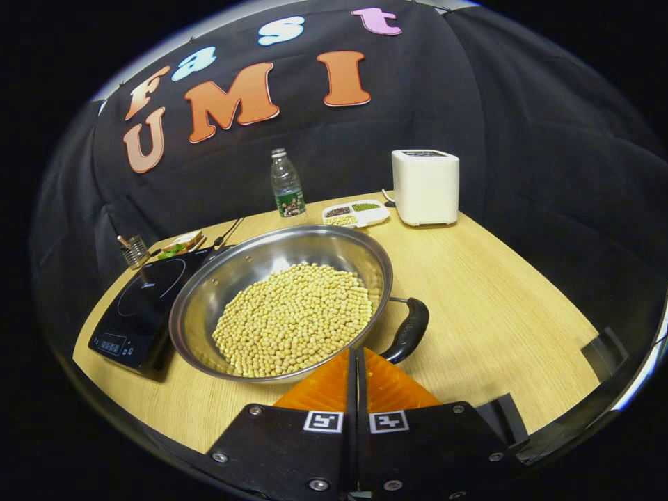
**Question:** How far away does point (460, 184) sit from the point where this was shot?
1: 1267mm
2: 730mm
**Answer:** 2

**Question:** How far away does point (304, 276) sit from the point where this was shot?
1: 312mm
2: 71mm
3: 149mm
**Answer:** 1

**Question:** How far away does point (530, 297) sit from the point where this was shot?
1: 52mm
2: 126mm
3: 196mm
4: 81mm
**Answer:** 3

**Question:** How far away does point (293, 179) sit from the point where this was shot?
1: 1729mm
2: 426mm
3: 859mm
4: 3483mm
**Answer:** 2

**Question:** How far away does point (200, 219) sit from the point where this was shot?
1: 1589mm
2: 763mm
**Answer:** 2

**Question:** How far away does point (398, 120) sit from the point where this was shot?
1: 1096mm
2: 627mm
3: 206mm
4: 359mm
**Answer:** 2

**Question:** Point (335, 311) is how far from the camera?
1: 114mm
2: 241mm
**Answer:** 2

